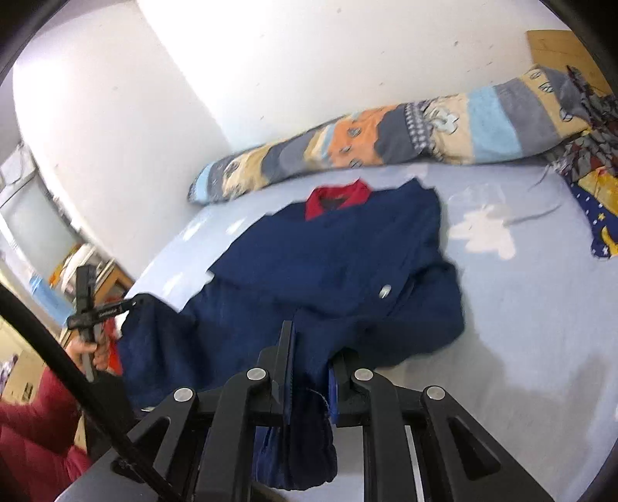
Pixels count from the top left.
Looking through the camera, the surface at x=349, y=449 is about 19.9cm away.
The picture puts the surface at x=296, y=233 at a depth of 50.7cm.
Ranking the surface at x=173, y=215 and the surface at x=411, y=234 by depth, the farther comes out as the surface at x=173, y=215.
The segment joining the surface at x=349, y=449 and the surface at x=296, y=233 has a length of 41.4cm.
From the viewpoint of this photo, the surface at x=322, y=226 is 48.9cm away.
